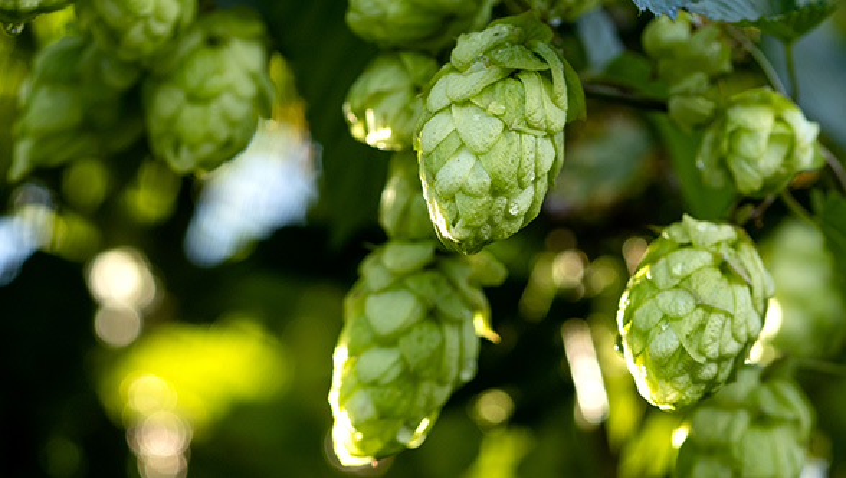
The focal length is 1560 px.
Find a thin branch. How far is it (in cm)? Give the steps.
Location: (622, 97)
Opposite edges: (581, 87), (665, 107)
Span in the image = √((665 − 581)² + (107 − 87)²) = 86 px
Physical span ≈ 1.6 cm
Depth = focal length × physical span ÷ span in the image = 1560 × 1.6 ÷ 86 = 29.0 cm
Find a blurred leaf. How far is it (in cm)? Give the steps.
Location: (691, 173)
Opposite edges: (661, 115), (717, 219)
Span in the image = √((717 − 661)² + (219 − 115)²) = 118 px
Physical span ≈ 2.5 cm
Depth = focal length × physical span ÷ span in the image = 1560 × 2.5 ÷ 118 = 33.1 cm
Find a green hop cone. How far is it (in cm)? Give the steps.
Location: (495, 133)
Opposite edges: (461, 251), (530, 15)
Span in the image = √((530 − 461)² + (251 − 15)²) = 246 px
Physical span ≈ 3.7 cm
Depth = focal length × physical span ÷ span in the image = 1560 × 3.7 ÷ 246 = 23.5 cm
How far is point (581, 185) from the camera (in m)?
0.422
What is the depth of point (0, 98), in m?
0.432
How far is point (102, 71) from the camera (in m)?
0.287
